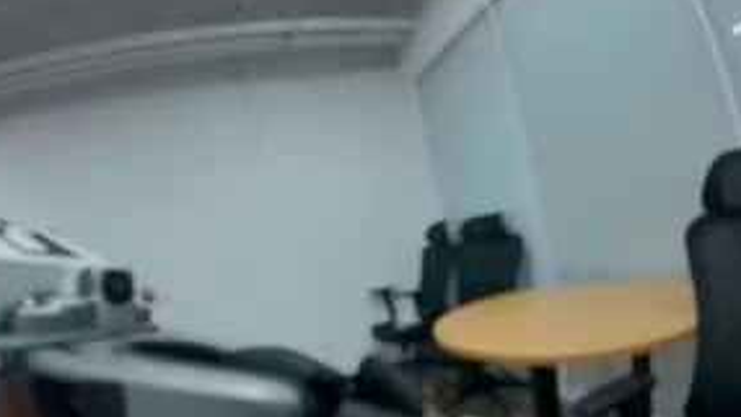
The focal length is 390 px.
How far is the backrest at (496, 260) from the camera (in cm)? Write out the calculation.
Real size ≈ 39.1 cm
Opposite edges: (457, 260), (522, 260)
Size in pixels = 522 - 457 = 65 px
Depth = focal length * real size / size in pixels = 390 * 39.1 / 65 = 234.6 cm
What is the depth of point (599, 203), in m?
1.568
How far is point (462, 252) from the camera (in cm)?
239.5
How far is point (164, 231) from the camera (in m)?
2.687
